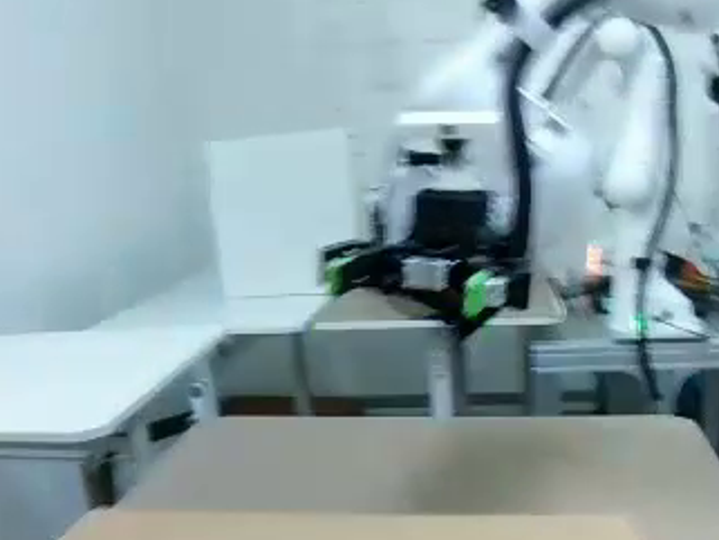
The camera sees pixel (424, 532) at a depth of forty-five centimetres.
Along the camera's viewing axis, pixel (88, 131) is two hundred fifty-seven centimetres out.
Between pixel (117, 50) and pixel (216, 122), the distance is seventy-two centimetres.
